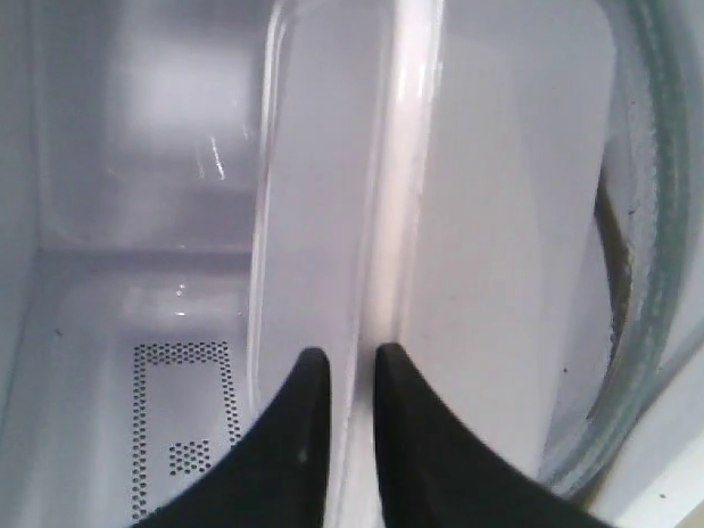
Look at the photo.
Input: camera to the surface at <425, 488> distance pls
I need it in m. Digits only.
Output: 0.070
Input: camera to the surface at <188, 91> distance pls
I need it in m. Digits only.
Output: 0.347
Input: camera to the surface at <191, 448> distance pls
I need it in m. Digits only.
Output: 0.302
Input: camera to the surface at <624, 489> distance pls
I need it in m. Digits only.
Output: 0.157
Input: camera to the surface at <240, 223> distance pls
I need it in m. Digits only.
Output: 0.390
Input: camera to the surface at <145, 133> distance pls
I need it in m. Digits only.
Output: 0.356
